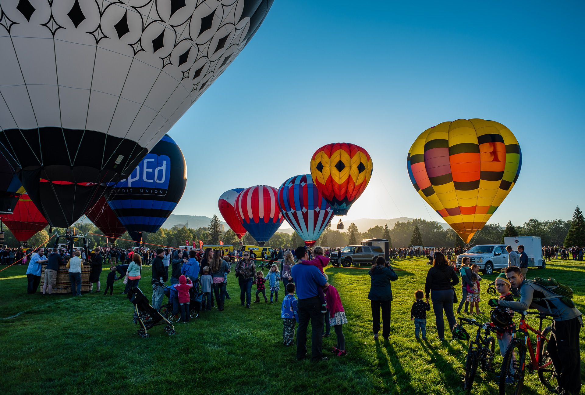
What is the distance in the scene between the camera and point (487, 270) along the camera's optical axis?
16719mm

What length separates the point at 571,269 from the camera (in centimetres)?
1872

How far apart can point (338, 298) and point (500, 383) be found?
2.25m

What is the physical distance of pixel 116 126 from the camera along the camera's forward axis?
6.79 meters

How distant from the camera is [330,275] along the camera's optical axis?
16.2m

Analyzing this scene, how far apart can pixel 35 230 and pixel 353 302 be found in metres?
32.2

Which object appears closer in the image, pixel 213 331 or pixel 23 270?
pixel 213 331

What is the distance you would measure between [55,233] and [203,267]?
5.80 m

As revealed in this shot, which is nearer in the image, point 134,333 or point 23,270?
point 134,333

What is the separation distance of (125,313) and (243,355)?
14.9ft

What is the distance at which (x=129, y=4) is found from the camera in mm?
5695

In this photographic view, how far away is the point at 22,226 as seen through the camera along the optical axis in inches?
1087

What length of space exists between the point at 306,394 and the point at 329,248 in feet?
102

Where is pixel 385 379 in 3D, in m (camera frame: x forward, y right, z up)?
(3.92, 1.18, -2.31)

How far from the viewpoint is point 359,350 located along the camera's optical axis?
4898mm

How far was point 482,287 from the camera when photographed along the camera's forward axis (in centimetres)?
1098

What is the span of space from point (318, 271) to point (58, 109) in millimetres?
5974

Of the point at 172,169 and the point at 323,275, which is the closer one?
the point at 323,275

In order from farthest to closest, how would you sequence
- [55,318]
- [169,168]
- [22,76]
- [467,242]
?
[169,168] → [467,242] → [55,318] → [22,76]

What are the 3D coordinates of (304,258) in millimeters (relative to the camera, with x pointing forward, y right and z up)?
(4973, 189, -976)

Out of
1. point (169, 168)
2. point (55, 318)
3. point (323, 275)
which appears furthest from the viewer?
point (169, 168)

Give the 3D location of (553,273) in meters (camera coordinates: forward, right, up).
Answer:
(16.09, 13.64, -3.97)

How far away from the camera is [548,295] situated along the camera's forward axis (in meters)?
3.21
